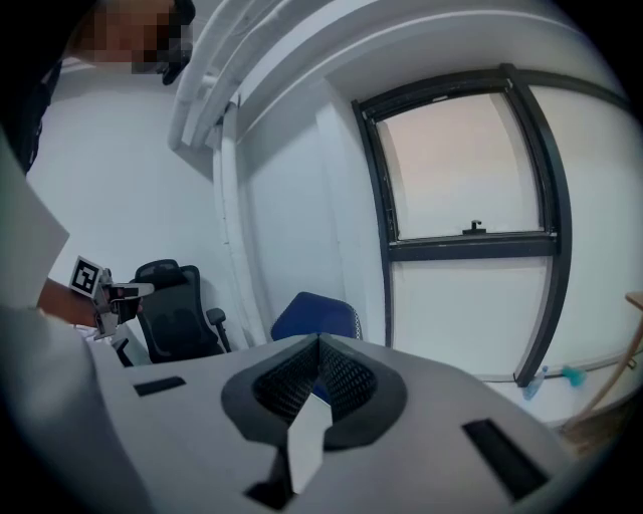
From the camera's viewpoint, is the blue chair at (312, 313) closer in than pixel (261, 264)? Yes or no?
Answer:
yes
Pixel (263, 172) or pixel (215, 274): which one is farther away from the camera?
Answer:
pixel (215, 274)
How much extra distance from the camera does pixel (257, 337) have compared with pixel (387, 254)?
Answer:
111 millimeters
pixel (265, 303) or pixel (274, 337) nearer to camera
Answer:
pixel (274, 337)
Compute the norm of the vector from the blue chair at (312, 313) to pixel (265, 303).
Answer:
748 millimeters
